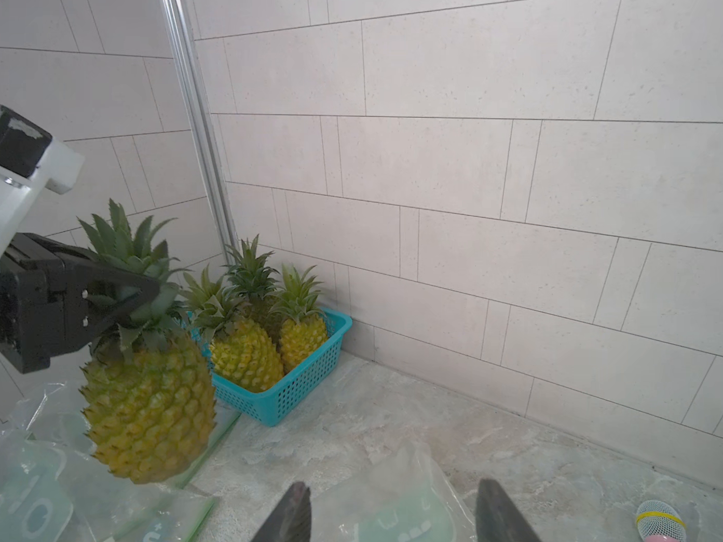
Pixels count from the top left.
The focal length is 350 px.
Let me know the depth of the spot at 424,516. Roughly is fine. 47 centimeters
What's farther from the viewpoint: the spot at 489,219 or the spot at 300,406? The spot at 300,406
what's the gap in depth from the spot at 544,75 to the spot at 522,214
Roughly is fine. 7 centimeters
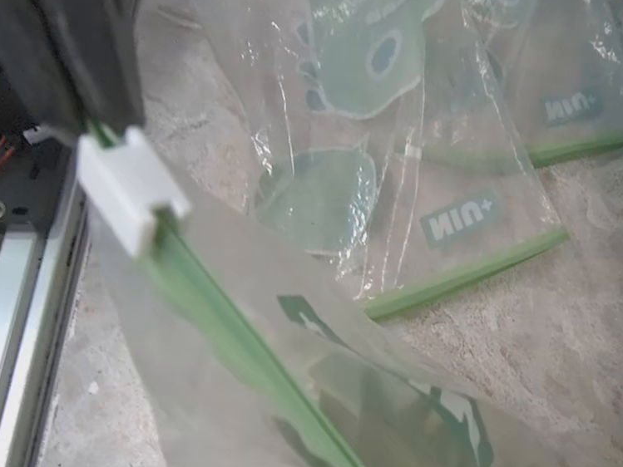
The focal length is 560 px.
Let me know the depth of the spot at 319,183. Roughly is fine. 50 centimeters
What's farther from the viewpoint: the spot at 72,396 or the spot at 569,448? The spot at 72,396
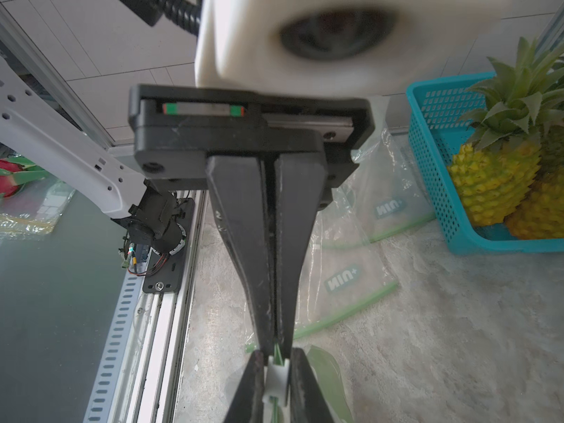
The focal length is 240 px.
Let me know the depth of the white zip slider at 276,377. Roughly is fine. 10 centimeters
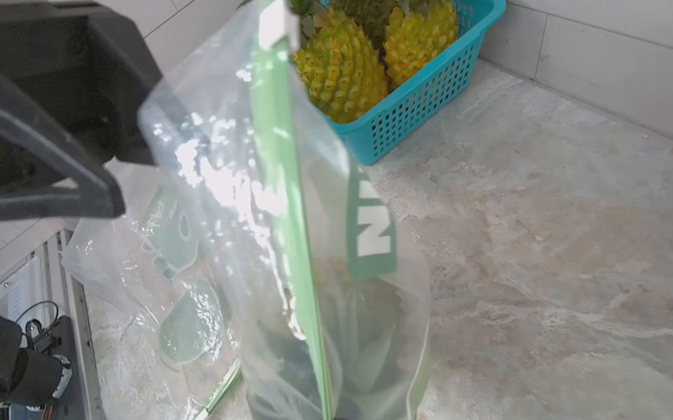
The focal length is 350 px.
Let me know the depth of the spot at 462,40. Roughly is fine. 43 centimeters
